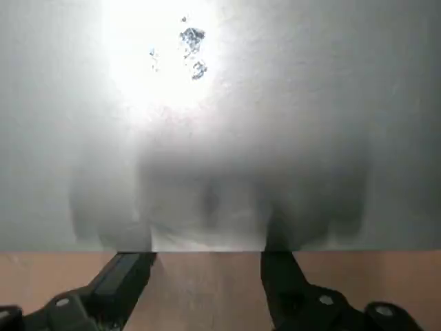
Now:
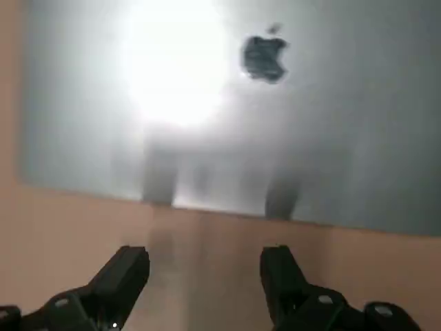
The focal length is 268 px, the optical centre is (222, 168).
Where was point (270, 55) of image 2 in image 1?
out of view
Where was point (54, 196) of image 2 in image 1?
out of view
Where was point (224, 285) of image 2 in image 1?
out of view
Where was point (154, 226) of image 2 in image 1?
out of view
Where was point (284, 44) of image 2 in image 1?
out of view
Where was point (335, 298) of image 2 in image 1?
on the gripper
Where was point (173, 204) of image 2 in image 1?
out of view
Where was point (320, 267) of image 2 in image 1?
out of view
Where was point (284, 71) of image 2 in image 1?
out of view
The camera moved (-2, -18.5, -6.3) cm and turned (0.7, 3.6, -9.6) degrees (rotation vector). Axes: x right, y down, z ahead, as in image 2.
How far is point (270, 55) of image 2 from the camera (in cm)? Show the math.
Match in image 1: out of view, so can't triangulate
Estimated depth: about 17.4 cm
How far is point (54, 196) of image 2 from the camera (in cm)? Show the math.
Match in image 1: out of view, so can't triangulate
Estimated depth: about 18.5 cm
